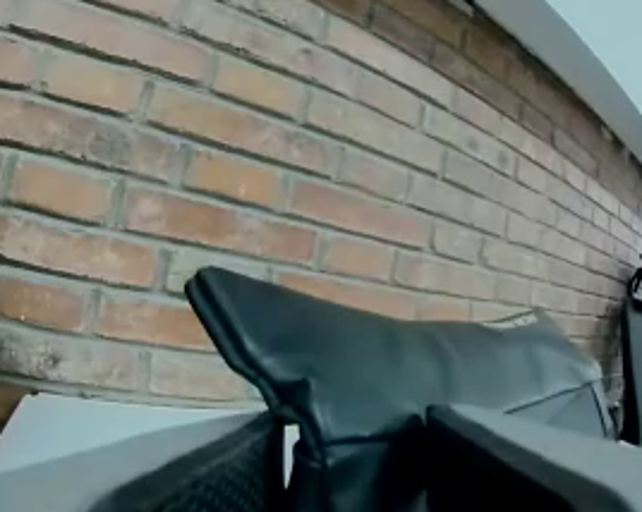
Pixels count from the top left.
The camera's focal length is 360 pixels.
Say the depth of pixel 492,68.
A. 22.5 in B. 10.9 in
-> A
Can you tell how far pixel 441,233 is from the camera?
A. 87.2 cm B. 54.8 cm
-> B
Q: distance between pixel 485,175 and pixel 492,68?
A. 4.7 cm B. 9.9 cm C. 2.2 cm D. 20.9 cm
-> D
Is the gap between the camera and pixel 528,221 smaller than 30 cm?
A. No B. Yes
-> A
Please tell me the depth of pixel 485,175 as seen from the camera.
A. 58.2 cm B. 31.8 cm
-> A
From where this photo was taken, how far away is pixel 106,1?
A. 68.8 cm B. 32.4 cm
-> B
